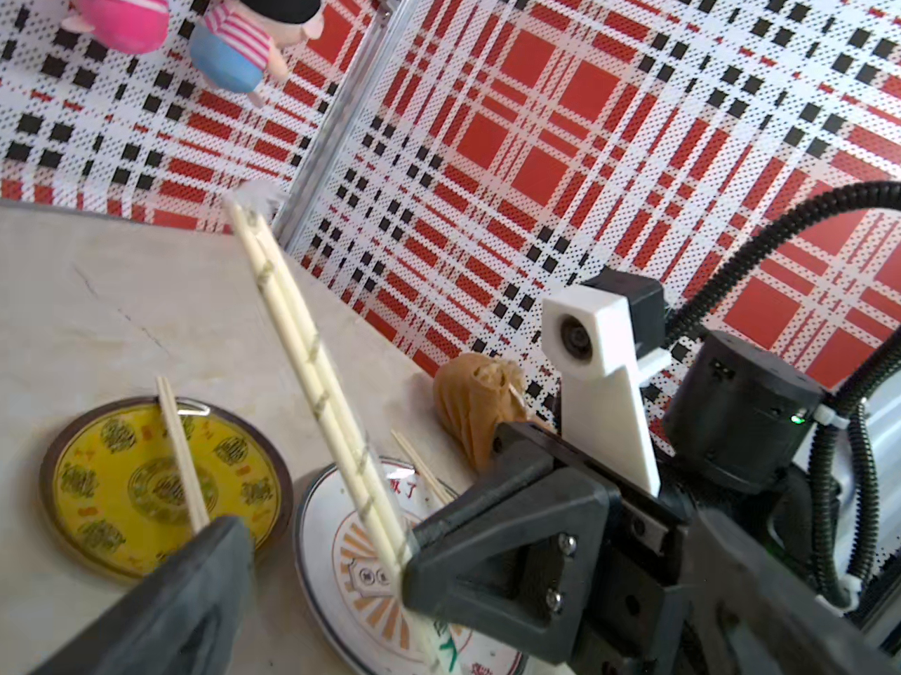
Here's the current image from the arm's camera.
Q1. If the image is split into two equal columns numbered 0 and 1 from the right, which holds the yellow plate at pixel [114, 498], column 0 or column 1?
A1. Column 1

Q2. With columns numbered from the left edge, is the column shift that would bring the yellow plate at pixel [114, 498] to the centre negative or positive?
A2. Positive

